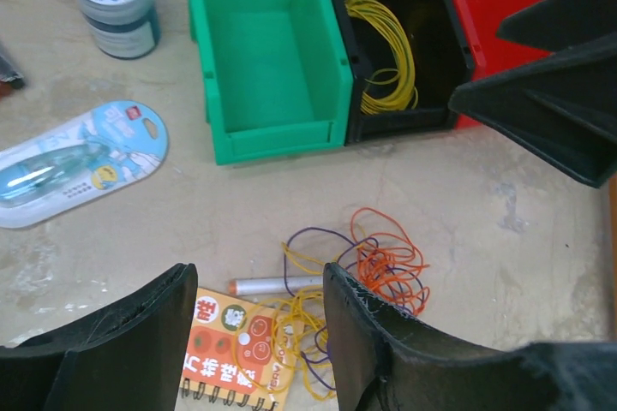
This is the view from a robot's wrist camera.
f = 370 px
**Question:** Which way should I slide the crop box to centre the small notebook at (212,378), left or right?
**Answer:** left

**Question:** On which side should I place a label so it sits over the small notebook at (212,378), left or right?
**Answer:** left

